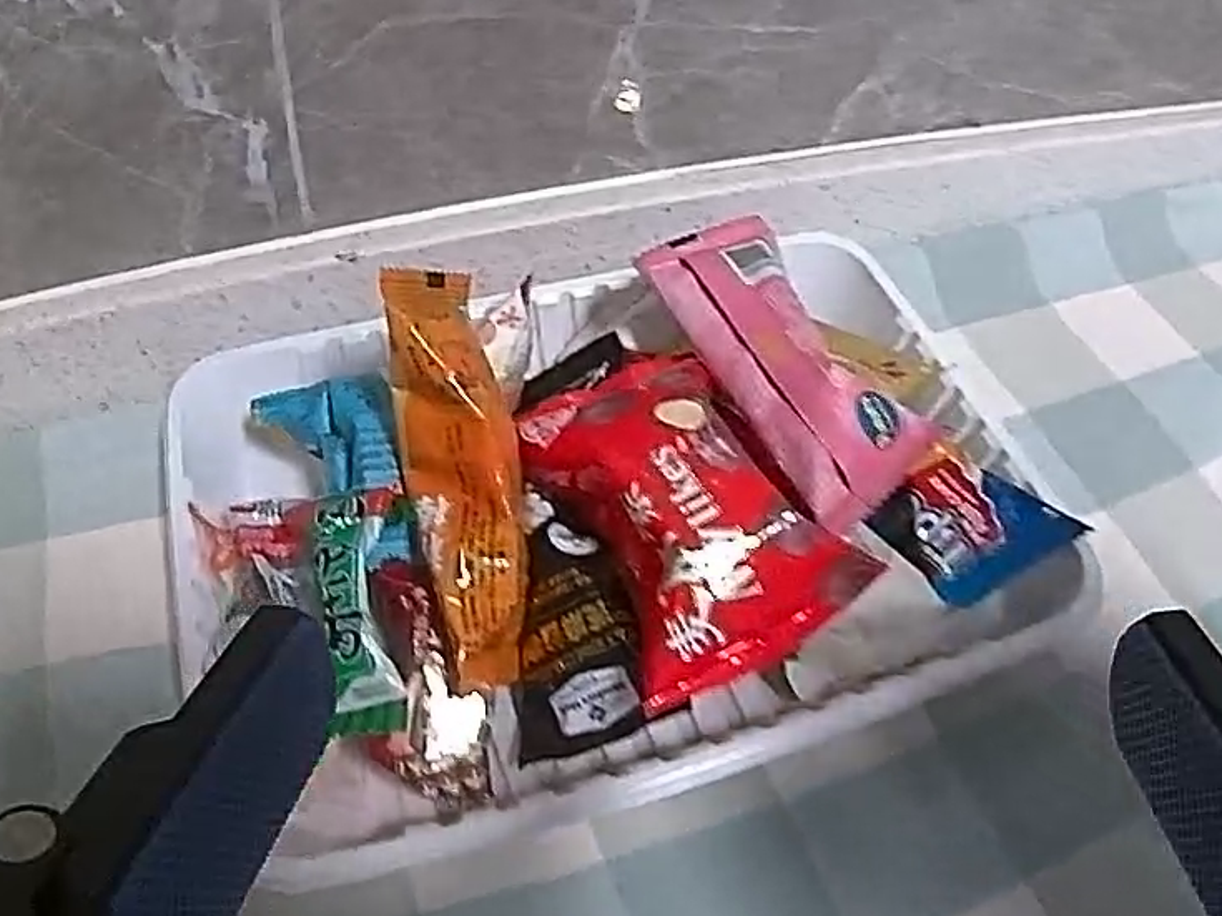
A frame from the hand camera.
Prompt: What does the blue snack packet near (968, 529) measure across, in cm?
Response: 4.6 cm

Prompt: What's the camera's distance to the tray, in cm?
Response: 28.6 cm

